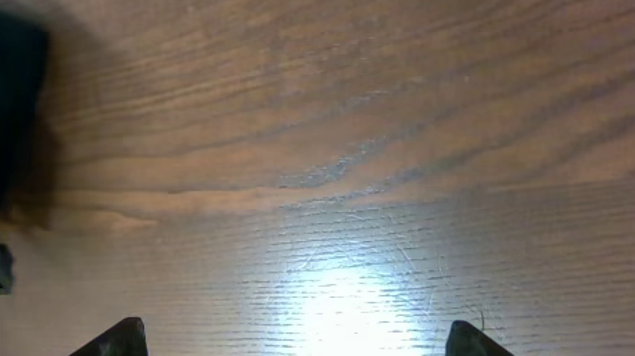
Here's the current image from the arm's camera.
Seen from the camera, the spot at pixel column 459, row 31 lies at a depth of 9 in.
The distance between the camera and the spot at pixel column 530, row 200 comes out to 9 in.
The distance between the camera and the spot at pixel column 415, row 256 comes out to 10 in.
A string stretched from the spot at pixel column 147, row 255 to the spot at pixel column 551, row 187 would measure 10 in.
